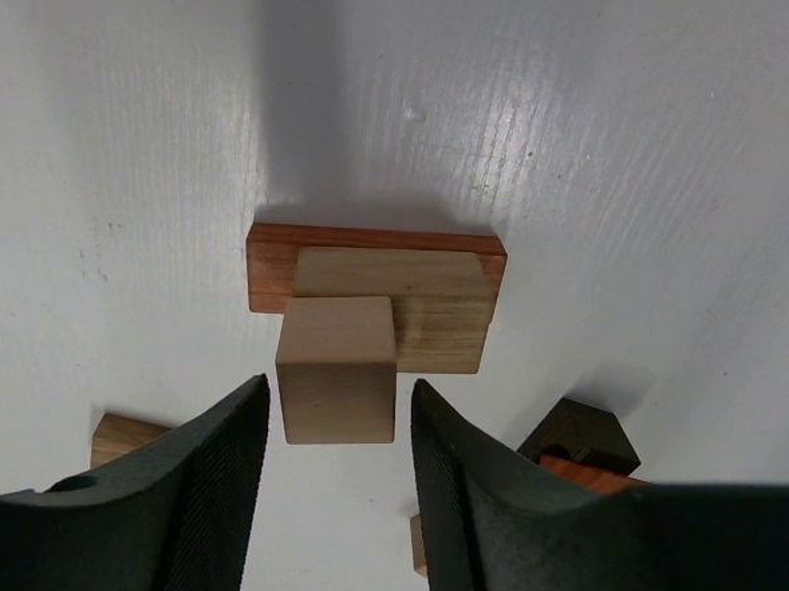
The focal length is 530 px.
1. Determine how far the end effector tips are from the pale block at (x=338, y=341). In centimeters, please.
The pale block at (x=338, y=341) lies roughly 2.1 centimeters from the fingertips.
